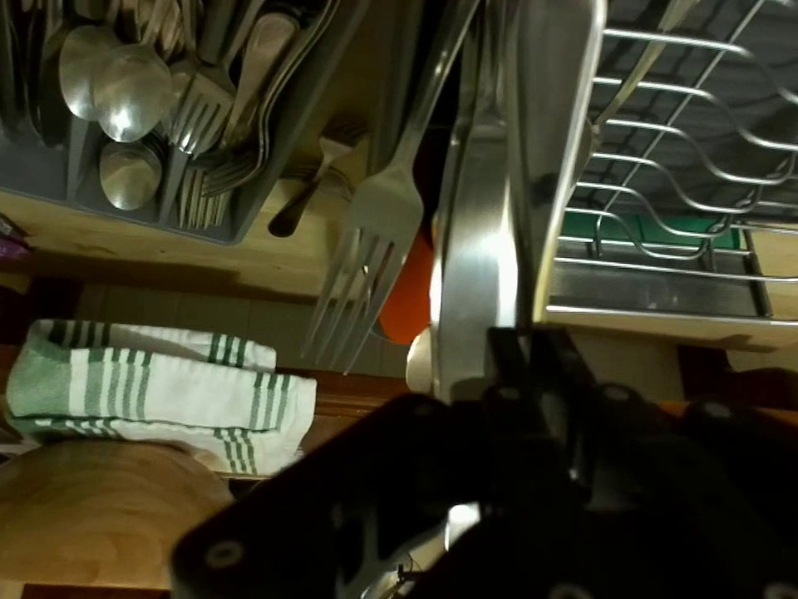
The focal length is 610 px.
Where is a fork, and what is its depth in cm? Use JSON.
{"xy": [386, 213], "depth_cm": 20.7}
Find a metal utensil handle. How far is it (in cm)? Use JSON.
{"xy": [448, 38], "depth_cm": 18.2}
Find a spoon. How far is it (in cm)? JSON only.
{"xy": [130, 77], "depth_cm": 33.2}
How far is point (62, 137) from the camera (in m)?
0.401
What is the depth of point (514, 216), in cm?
17.2
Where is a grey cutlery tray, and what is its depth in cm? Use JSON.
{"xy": [5, 160], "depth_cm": 41.2}
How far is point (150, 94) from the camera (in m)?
0.340
